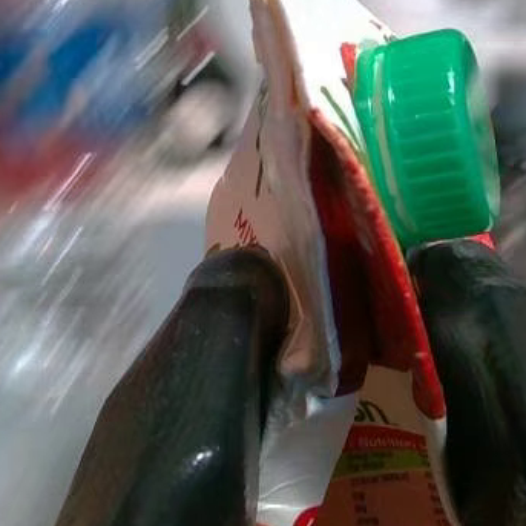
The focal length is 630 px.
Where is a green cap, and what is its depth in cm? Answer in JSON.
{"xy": [430, 134], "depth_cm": 7.4}
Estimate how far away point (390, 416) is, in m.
0.080
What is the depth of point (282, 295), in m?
0.078
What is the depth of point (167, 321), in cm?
7.1
